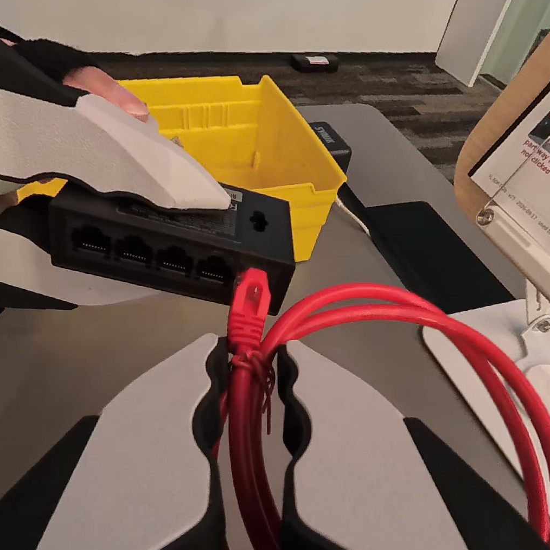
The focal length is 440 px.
**Question:** What's the camera-distance offset of the yellow bin at x=245, y=145 beyond the wooden board at x=539, y=83?
**Answer:** 9.6 inches

**Question:** Which one is more distant from the lens: pixel x=255, y=55 or pixel x=54, y=361?
**Answer:** pixel x=255, y=55

**Question:** Compute the depth of pixel x=54, y=492 in camera coordinates.
**Answer:** 2.7 inches

